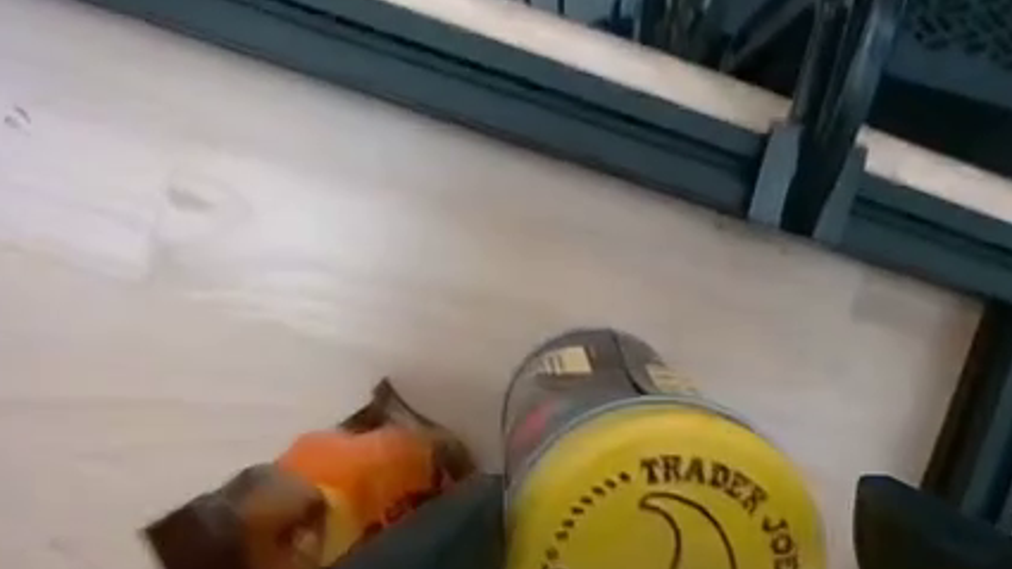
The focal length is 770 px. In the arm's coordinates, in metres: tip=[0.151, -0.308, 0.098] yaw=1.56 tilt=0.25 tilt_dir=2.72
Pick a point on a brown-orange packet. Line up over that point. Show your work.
Brown-orange packet: pixel (305, 505)
Where the gripper would land: (680, 499)
Gap right in the picture ≈ -0.054 m
Gap up in the picture ≈ -0.003 m
Picture right, in the arm's axes = (cos(yaw), sin(yaw)) = (cos(1.56), sin(1.56)) = (0.011, 1.000)
Picture up, in the arm's axes = (-sin(yaw), cos(yaw)) = (-1.000, 0.011)
Move = gap right × picture right + gap up × picture up = -0.054 × (0.011, 1.000) + (-0.003) × (-1.000, 0.011) = (0.002, -0.054) m
Target = tip + move = (0.151, -0.308) + (0.002, -0.054) = (0.153, -0.362) m
Distance to move = √(0.002² + (-0.054)²) = 0.054 m
Lined up before moving (within 0.02 m)? 0.054 ≥ 0.02, so no
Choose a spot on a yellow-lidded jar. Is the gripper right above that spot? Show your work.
Yellow-lidded jar: pixel (663, 563)
Where the gripper would land: (680, 499)
Gap right in the picture ≈ -0.004 m
Gap up in the picture ≈ -0.006 m
Picture right, in the arm's axes = (cos(yaw), sin(yaw)) = (cos(1.56), sin(1.56)) = (0.011, 1.000)
Picture up, in the arm's axes = (-sin(yaw), cos(yaw)) = (-1.000, 0.011)
Move = gap right × picture right + gap up × picture up = -0.004 × (0.011, 1.000) + (-0.006) × (-1.000, 0.011) = (0.006, -0.004) m
Target = tip + move = (0.151, -0.308) + (0.006, -0.004) = (0.157, -0.312) m
Distance to move = √(0.006² + (-0.004)²) = 0.007 m
Lined up (within 0.02 m)? 0.007 < 0.02, so yes
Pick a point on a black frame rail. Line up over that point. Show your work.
Black frame rail: pixel (556, 117)
Where the gripper would land: (680, 499)
Gap right in the picture ≈ -0.014 m
Gap up in the picture ≈ 0.068 m
Picture right, in the arm's axes = (cos(yaw), sin(yaw)) = (cos(1.56), sin(1.56)) = (0.011, 1.000)
Picture up, in the arm's axes = (-sin(yaw), cos(yaw)) = (-1.000, 0.011)
Move = gap right × picture right + gap up × picture up = -0.014 × (0.011, 1.000) + 0.068 × (-1.000, 0.011) = (-0.068, -0.013) m
Target = tip + move = (0.151, -0.308) + (-0.068, -0.013) = (0.083, -0.321) m
Distance to move = √((-0.068)² + (-0.013)²) = 0.069 m
Lined up before moving (within 0.02 m)? 0.069 ≥ 0.02, so no
